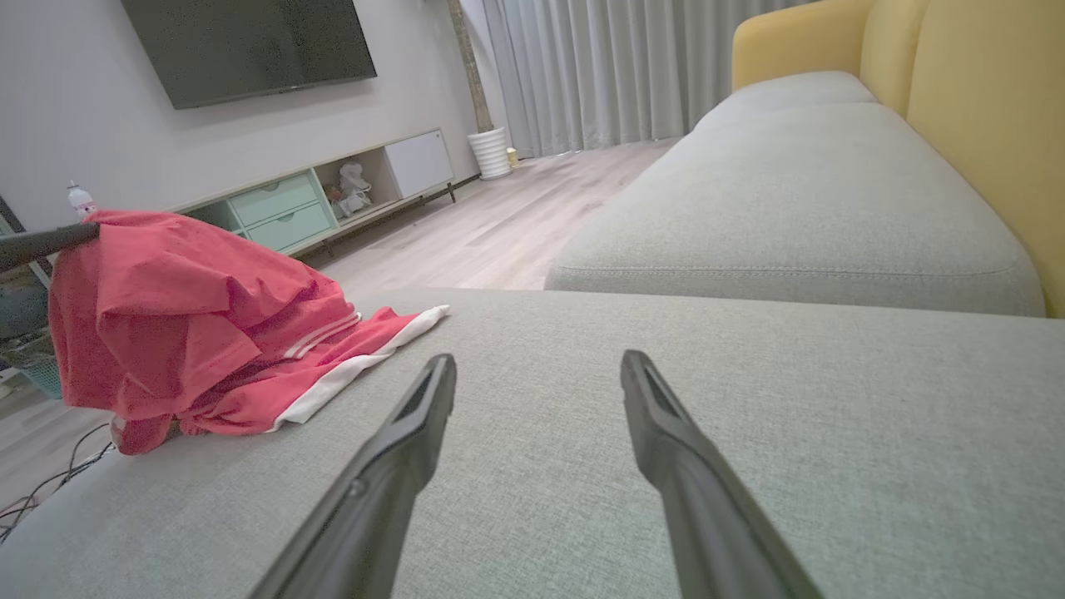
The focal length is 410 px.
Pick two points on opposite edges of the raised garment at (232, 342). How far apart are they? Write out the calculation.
True size ≈ 16.8 cm
Edges: (201, 433), (265, 247)
Size in pixels = √((265 - 201)² + (433 - 247)²) = 197 px
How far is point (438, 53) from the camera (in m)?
3.054
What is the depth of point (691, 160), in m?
0.820
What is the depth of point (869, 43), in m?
1.656
